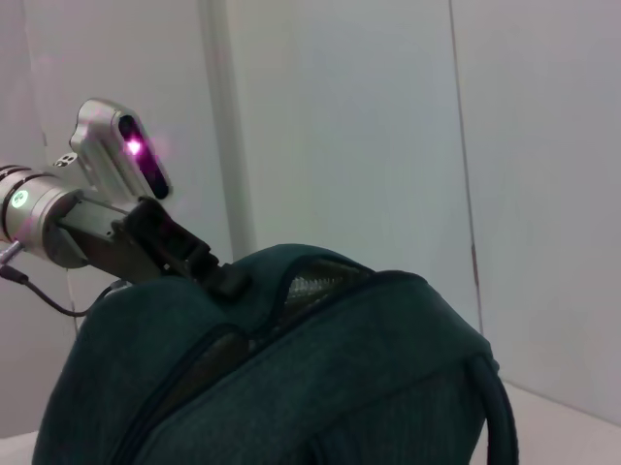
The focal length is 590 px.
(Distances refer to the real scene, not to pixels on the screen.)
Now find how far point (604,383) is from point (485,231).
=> Around 6.7 inches.
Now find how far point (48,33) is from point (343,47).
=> Around 31.2 inches.
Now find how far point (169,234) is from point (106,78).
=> Around 42.9 inches.
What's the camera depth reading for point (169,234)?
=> Around 10.9 inches.
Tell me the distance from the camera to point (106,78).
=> Around 49.1 inches.
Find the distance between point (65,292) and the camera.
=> Around 52.0 inches.
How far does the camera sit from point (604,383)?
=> Around 19.7 inches.
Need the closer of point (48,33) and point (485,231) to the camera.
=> Point (485,231).
